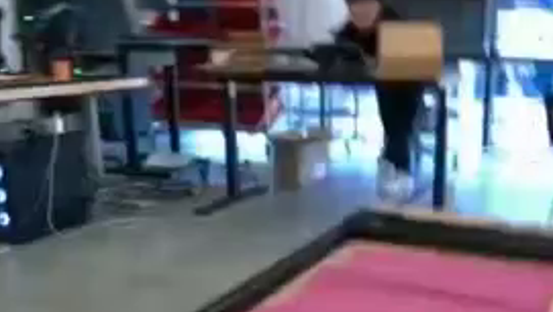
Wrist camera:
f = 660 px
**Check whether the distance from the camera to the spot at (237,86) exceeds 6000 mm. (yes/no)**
no

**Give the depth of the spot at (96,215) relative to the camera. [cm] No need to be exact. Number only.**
345

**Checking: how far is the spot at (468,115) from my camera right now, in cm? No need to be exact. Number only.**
346

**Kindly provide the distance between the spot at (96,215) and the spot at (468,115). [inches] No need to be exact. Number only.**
78

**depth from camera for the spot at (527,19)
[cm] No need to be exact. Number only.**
336

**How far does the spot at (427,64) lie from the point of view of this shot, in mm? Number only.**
2615

